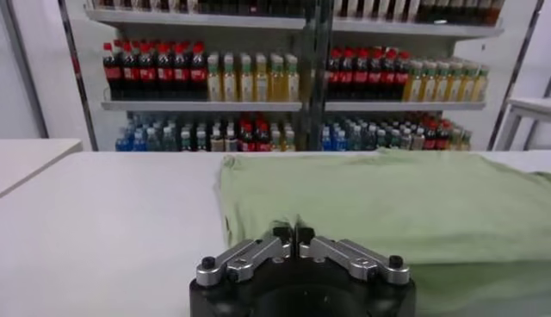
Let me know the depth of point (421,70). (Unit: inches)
Close to 54.0 inches.
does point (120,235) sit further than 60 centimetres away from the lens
No
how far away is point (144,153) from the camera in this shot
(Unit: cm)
It's roughly 53.8 centimetres from the lens.
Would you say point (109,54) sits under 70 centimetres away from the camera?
No
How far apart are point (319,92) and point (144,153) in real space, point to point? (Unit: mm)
About 862 millimetres.
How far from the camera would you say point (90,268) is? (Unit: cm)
Close to 28.0 centimetres.
